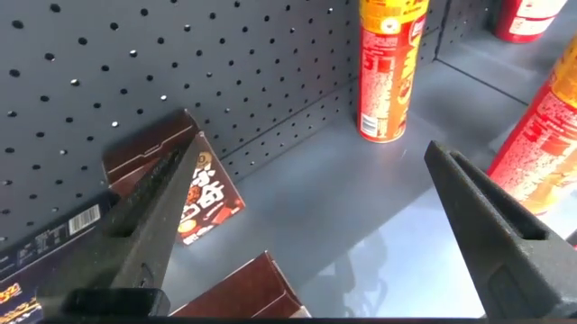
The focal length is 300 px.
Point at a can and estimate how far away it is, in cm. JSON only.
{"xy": [391, 17], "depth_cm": 27.2}
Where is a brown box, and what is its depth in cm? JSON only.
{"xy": [253, 293], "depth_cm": 16.8}
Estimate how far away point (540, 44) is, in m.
0.476
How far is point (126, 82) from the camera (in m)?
0.256
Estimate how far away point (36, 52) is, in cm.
20.9
